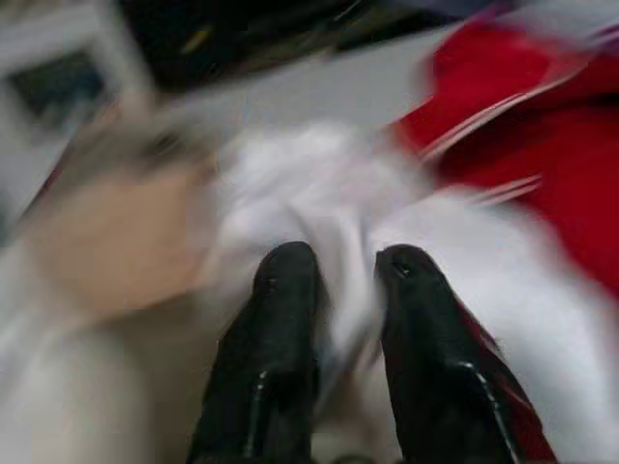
Give me the range from the camera to pixel [448, 300]. A rough figure will do. Answer: 7 centimeters
Please report the distance between the lens and pixel [448, 145]. A rough figure will do. Answer: 20 centimeters
When you look at this picture and think about how far things are from the camera, which would you say is nearer, pixel [386, 299] or pixel [440, 48]? Answer: Pixel [386, 299]
the depth at pixel [352, 309]? A rough figure will do. Answer: 8 centimeters
Please compute the straight-line distance between pixel [448, 300] and pixel [448, 145]. A rough figure will do. Answer: 15 centimeters
